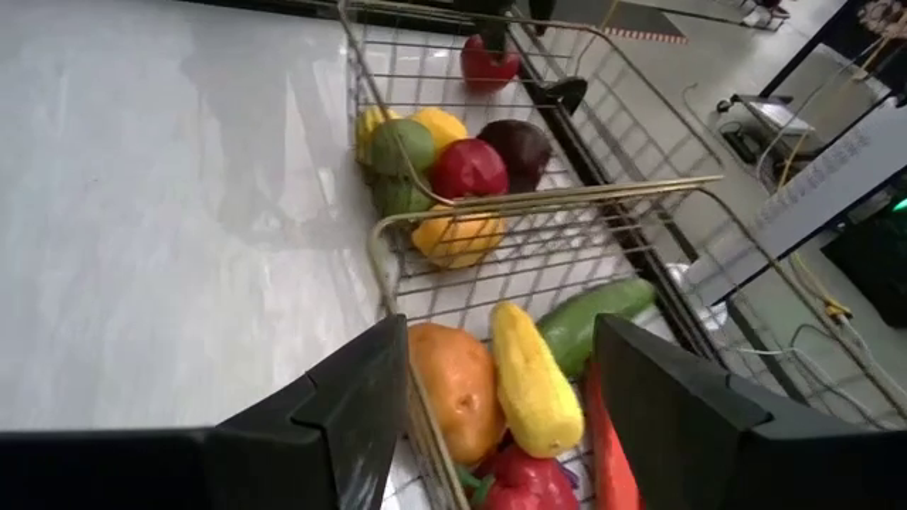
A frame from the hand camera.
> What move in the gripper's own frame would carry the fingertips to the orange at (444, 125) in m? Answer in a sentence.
The move is 0.024 meters left, 0.020 meters up and 0.353 meters forward.
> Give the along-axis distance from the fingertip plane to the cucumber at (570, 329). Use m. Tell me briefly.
0.207 meters forward.
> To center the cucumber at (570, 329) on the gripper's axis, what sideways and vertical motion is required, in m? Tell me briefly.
Move the gripper 0.074 meters right and 0.116 meters down.
